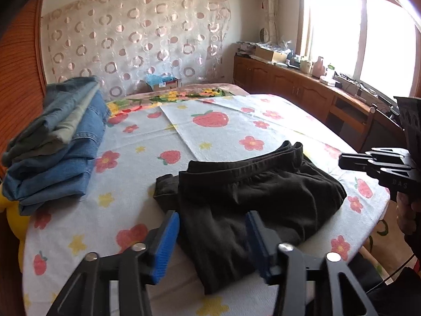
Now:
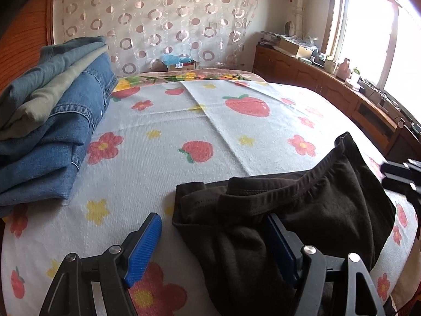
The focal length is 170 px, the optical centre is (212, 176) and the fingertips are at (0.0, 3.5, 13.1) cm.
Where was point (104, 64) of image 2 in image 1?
[100, 99]
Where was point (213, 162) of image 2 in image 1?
[180, 163]
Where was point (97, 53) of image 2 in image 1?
[93, 91]
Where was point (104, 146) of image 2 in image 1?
[107, 160]
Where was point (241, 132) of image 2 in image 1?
[202, 140]
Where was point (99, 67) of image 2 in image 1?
[96, 103]
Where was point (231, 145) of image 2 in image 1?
[193, 150]
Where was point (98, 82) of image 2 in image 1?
[98, 115]
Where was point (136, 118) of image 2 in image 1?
[127, 139]
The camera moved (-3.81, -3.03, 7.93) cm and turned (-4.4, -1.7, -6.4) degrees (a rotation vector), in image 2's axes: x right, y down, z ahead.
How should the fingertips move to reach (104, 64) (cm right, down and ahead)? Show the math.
In image 1: (100, 99)
Lens distortion: too large to triangulate
Estimated depth ≈ 16.8 cm
Right of the camera ≈ -15.4 cm
Down from the camera ≈ -16.2 cm
Offset = (right, down, depth) - fingertips = (-15.4, -16.2, 16.8) - (0.0, 3.5, 13.1) = (-15.4, -19.7, 3.7) cm
Is that point where the fingertips would close? no
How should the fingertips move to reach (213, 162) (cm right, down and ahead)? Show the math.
In image 1: (180, 163)
Lens distortion: small
With the camera's turn undone = (180, 163) rotated by (4.4, 1.7, 6.4) degrees = (187, 147)
Disparity in x = 187 - 213 = -26 px
Pixels from centre = 187 - 212 = -25 px
Depth = (focal length · move right - pixels from centre · move ahead) / disparity = (170 · (-3.81) - (-25) · 7.93) / (-26) = (-647.7 - (-198.25)) / (-26) = -449.45 / (-26) = 17.3 cm
Right of the camera = (x - centre x) · depth / focal length = (213 - 212) · 17.3 / 170 = 0.1 cm
Down from the camera = (y - centre y) · depth / focal length = (162 - 176) · 17.3 / 170 = -1.4 cm
Offset = (right, down, depth) - fingertips = (0.1, -1.4, 17.3) - (0.0, 3.5, 13.1) = (0.1, -4.9, 4.2) cm
Is that point where the fingertips would close? no
